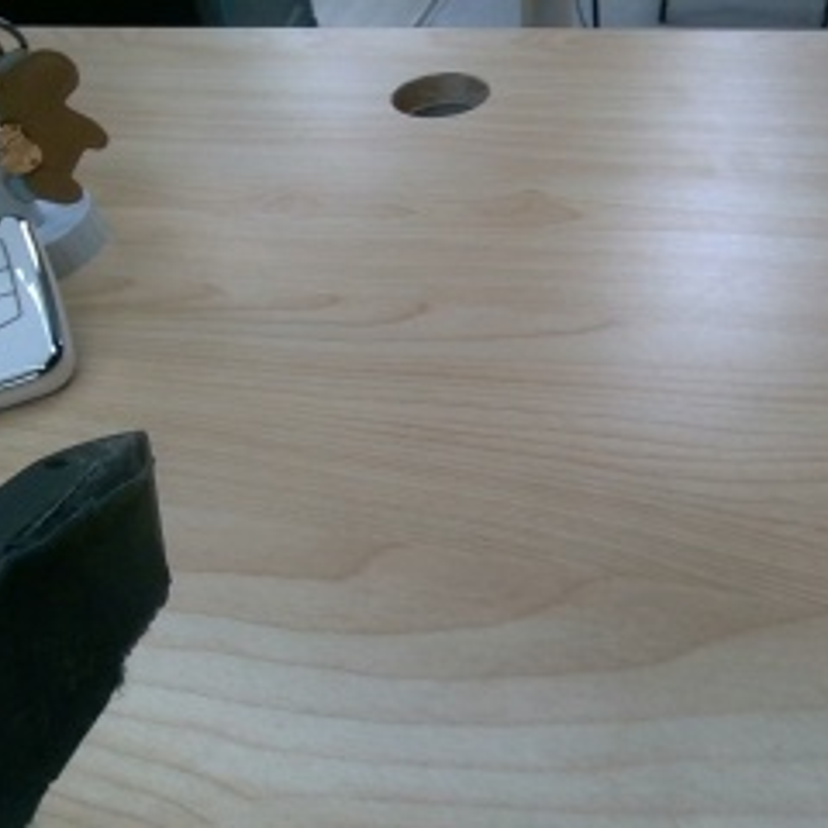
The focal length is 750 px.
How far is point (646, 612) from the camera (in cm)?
17.8
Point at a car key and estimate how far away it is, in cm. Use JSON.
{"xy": [5, 353], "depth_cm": 23.6}
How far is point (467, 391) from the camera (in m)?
0.233
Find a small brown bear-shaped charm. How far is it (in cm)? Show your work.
Location: (25, 91)
Edge pixels: (17, 59), (75, 199)
Size in pixels = √((75 − 17)² + (199 − 59)²) = 152 px
Actual size ≈ 5.3 cm
Distance from the camera = focal length × actual size ÷ size in pixels = 750 × 5.3 ÷ 152 = 26.2 cm
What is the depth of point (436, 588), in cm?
18.8
